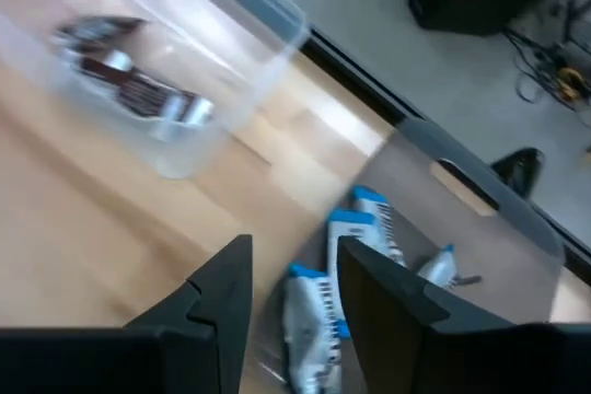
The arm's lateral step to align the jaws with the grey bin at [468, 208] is 13.9 centimetres right.
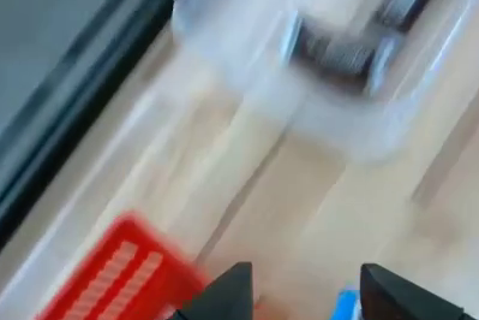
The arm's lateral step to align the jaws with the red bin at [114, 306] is 10.8 centimetres left.
